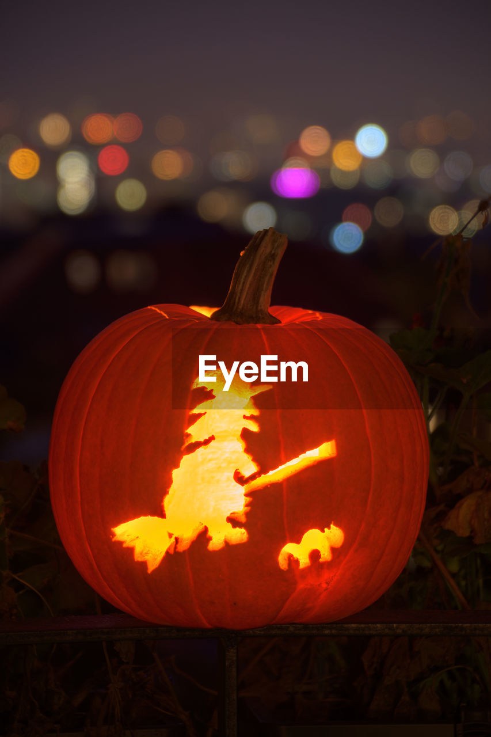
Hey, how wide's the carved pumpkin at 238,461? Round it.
30 centimeters
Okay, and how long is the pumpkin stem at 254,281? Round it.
8 centimeters
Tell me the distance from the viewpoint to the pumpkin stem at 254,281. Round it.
92 centimeters
